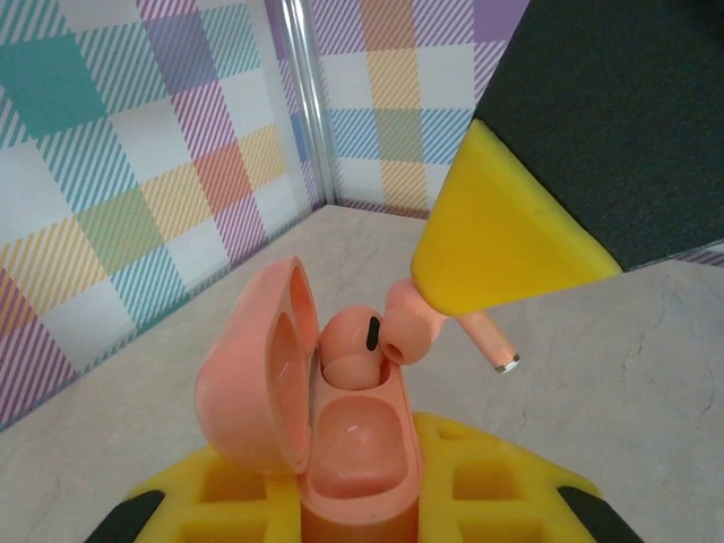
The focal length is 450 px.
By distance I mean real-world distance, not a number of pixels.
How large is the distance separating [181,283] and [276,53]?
400mm

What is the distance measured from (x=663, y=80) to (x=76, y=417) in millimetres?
560

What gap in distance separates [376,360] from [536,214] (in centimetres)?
4.4

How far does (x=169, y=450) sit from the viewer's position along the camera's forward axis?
0.414m

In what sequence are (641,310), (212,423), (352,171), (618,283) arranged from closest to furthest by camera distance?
1. (212,423)
2. (641,310)
3. (618,283)
4. (352,171)

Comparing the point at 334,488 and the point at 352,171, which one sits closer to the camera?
the point at 334,488

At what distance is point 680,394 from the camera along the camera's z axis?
1.252ft

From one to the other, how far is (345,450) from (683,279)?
57.6 centimetres

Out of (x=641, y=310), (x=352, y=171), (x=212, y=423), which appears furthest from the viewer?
(x=352, y=171)

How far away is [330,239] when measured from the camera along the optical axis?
2.366ft

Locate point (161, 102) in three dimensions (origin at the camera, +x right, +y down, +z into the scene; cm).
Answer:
(-25.4, -22.3, 57.6)

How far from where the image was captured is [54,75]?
47.4cm

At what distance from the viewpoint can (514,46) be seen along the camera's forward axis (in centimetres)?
6.9

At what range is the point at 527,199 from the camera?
2.86 inches

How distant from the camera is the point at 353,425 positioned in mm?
79

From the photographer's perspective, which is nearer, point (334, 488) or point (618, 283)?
point (334, 488)

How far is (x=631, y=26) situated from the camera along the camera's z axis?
6.2 centimetres

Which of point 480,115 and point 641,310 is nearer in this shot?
point 480,115

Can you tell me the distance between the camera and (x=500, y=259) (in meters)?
0.081

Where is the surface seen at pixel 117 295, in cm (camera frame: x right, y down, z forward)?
(-30.9, 3.0, 57.2)

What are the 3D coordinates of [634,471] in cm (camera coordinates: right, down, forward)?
(21.1, 15.0, 33.3)

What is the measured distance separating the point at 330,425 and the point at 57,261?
0.549m

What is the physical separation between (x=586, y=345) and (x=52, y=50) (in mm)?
637
